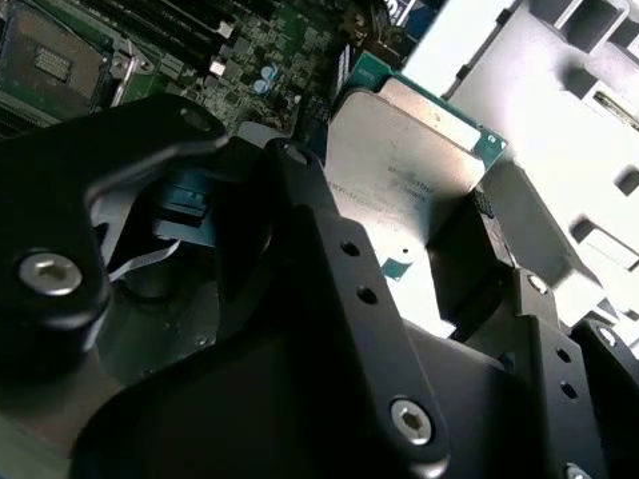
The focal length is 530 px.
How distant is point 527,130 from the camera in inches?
13.87

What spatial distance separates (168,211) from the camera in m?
0.108

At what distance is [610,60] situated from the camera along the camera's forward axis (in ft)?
1.069

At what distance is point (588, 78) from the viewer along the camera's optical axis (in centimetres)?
32.0

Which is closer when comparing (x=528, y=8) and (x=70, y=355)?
(x=70, y=355)

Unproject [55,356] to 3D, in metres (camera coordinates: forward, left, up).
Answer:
(0.065, 0.032, -0.014)

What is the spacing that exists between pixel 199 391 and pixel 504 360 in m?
0.063

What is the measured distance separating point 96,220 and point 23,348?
0.086ft

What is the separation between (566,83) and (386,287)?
30.8 cm

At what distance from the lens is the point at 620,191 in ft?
1.210

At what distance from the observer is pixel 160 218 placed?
0.351 ft

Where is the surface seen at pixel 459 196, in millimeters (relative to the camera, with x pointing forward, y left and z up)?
(150, -40, 12)

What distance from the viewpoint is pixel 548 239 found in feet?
0.913

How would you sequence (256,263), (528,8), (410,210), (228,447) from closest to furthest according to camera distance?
(228,447) → (256,263) → (410,210) → (528,8)

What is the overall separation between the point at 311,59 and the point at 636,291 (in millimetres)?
323

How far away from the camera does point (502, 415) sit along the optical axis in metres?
0.085

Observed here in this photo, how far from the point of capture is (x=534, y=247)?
0.286 metres

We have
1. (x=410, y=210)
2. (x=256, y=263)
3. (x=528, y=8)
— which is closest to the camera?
(x=256, y=263)

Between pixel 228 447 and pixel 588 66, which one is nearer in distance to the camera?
pixel 228 447

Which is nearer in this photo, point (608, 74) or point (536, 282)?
point (536, 282)

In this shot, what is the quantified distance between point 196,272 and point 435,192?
0.280 m

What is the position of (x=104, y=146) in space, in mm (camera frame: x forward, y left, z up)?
(90, 35, 15)

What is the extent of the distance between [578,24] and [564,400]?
0.285 metres
